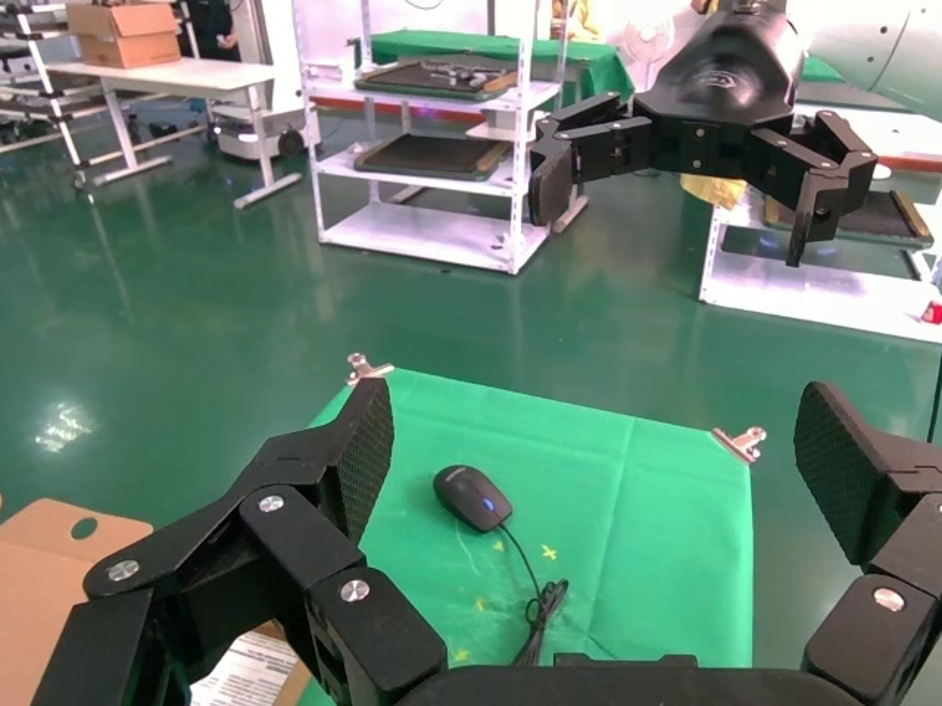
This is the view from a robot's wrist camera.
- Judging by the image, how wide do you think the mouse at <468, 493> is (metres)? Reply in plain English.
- That'd be about 0.054 m.
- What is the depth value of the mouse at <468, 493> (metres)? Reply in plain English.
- Looks like 0.728 m.
